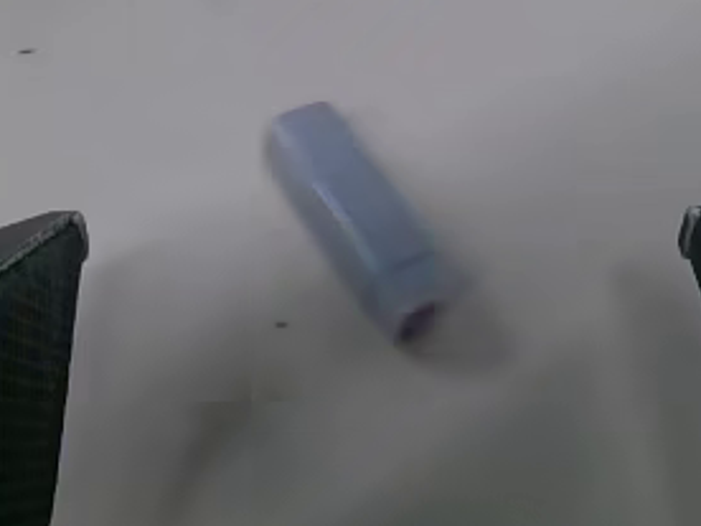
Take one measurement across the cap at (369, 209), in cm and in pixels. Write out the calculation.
Actual span ≈ 1.2 cm
Edge pixels: (319, 249), (397, 188)
Span in pixels = √((397 − 319)² + (249 − 188)²) = 99 px
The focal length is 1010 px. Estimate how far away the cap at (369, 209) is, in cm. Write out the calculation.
Distance from the camera = focal length × actual span / span in pixels = 1010 × 1.2 / 99 = 12.2 cm
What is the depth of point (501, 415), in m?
0.112
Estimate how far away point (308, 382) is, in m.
0.115
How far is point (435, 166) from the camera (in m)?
0.136
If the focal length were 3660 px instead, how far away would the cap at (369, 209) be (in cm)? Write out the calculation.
Distance from the camera = focal length × actual span / span in pixels = 3660 × 1.2 / 99 = 44.4 cm
